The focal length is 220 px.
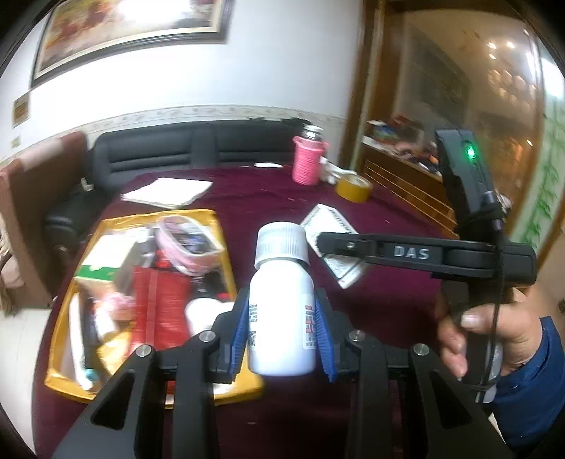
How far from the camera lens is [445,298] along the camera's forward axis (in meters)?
0.133

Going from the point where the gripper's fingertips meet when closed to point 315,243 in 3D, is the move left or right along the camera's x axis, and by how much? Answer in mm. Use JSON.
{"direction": "right", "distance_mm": 32}

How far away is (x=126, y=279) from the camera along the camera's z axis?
0.766 feet

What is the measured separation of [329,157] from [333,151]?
7.4 centimetres

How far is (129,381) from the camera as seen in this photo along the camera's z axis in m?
0.048

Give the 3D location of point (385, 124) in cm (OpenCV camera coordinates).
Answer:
(69.3, -76.4, 119.8)

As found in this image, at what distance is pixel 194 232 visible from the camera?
0.288 metres

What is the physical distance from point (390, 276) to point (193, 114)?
1.729m

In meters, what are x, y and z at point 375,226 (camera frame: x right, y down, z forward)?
(0.230, -0.027, 0.503)

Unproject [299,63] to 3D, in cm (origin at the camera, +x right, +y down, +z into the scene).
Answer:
(14.5, -150.5, 142.1)

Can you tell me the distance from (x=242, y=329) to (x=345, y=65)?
2299mm

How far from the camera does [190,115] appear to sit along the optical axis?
1398 mm

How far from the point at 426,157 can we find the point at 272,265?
138.0 centimetres

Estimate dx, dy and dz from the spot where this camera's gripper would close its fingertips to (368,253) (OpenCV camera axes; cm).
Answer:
(6.2, -2.3, 1.6)

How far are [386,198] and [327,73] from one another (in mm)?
1636

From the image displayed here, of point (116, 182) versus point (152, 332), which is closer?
point (152, 332)

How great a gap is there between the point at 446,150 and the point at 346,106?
2.139 metres

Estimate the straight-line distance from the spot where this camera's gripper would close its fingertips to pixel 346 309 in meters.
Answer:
0.188

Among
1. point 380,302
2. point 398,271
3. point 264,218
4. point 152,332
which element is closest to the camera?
point 152,332

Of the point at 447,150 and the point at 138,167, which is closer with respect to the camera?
the point at 447,150

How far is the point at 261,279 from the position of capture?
0.351 ft

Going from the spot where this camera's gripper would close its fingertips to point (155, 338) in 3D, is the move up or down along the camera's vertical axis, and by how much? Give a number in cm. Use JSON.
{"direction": "down", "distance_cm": 5.8}

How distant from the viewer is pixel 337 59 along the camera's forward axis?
4.836 feet

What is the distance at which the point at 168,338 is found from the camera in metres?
0.166

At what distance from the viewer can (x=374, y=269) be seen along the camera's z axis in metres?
0.364

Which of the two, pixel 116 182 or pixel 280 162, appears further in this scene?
pixel 280 162

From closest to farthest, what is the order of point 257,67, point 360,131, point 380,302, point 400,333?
point 400,333
point 380,302
point 257,67
point 360,131
